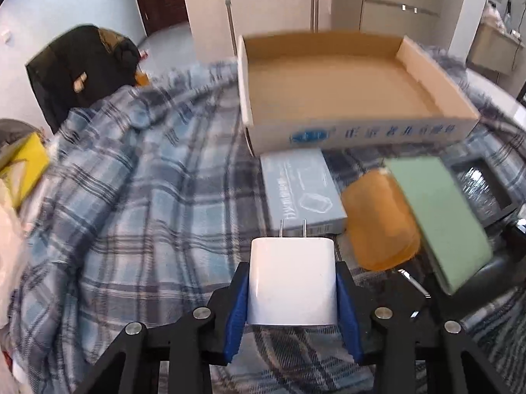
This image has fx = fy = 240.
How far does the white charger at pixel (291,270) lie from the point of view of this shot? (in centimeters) It's 11 cm away.
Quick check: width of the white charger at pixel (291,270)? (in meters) Around 0.04 m across.
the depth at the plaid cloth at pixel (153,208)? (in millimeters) 149 mm from the camera.
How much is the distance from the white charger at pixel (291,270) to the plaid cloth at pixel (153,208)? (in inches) Roughly 4 in.
